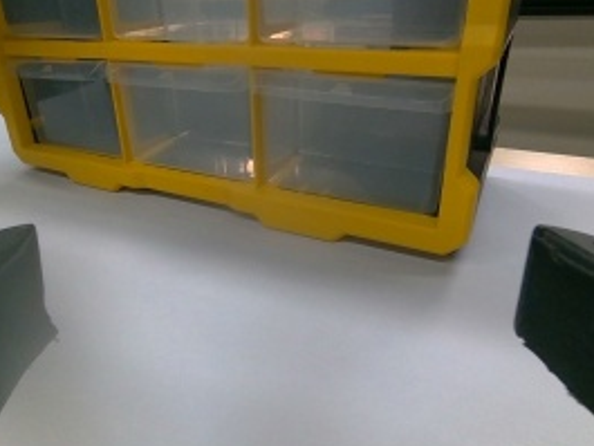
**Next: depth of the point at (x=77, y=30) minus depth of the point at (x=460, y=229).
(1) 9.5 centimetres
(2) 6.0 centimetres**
(2)

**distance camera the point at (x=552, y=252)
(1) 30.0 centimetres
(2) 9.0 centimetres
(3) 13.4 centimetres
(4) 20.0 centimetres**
(2)

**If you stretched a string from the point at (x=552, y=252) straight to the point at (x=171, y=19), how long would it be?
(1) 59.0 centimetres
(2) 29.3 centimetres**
(2)

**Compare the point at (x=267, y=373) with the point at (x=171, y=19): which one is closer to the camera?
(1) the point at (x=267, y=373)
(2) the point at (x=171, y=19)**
(1)

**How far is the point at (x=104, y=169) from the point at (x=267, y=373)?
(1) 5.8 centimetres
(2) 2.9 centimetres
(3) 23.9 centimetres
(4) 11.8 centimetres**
(3)

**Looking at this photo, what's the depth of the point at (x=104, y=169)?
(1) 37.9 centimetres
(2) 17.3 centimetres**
(1)

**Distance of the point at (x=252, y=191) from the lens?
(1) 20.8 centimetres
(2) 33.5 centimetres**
(2)

